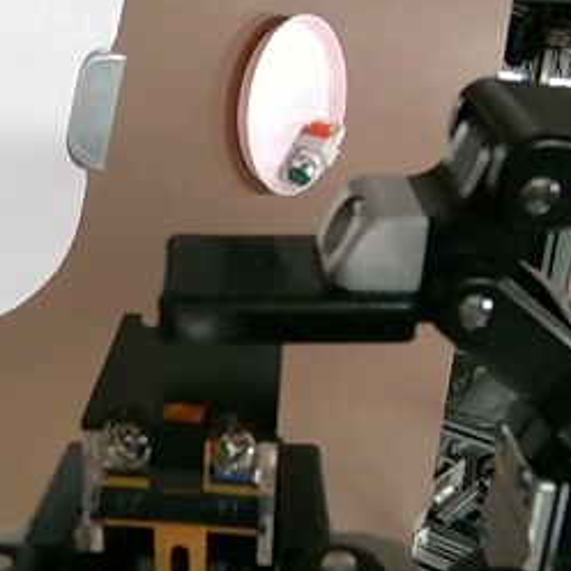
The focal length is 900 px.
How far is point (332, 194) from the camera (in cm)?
103.2
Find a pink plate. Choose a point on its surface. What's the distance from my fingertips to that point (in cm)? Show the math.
Where the fingertips would meet: pixel (188, 527), depth ≈ 16.4 cm
Pink plate: pixel (295, 70), depth ≈ 90.0 cm
Forward = object depth − fingertip depth = 90.0 − 16.4 = 73.6 cm
Right of the fingertips ≈ 6.2 cm
Down from the fingertips ≈ -18.2 cm
Distance = √(forward² + right² + down²) = √(73.6² + 6.2² + (-18.2)²) = 76.1 cm
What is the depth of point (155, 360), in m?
0.148
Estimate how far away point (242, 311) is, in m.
0.126
